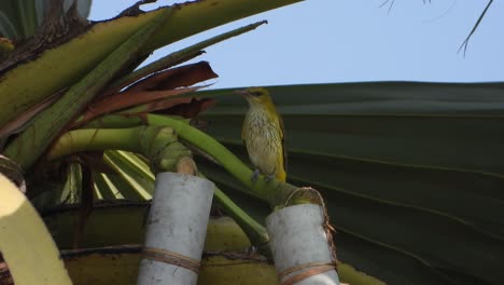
Operator: What distance is the green stalk seen at 214,151 from the camera at?
Robot: 9.2 feet from the camera.
Operator: The brown string seen at 326,220 is less than 12 feet from camera, true?
Robot: Yes.
Operator: Tell me the distance from the camera to the spot at 366,138.
Robot: Roughly 13.0 feet.
Operator: Between the spot at 85,211 and the spot at 483,232, which is nearer the lens?
Robot: The closer one is the spot at 85,211.
Operator: I need the actual distance from the spot at 85,211 to the brown string seen at 326,220, not the on-screen one.
Robot: Roughly 2.6 feet in a straight line.
Operator: Depth to the spot at 393,233, please.
Robot: Looks like 13.0 feet.
